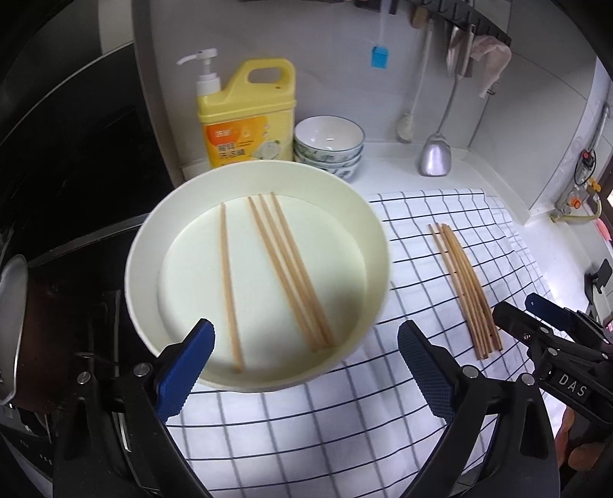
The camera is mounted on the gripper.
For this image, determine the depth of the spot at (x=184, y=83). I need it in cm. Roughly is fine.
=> I'd estimate 26 cm.
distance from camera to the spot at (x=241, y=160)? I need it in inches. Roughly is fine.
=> 13 in.
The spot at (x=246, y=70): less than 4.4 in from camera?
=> nope
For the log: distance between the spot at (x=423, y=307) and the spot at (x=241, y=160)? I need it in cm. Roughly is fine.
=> Roughly 33 cm in a straight line.
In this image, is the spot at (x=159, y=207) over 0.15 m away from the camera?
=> yep
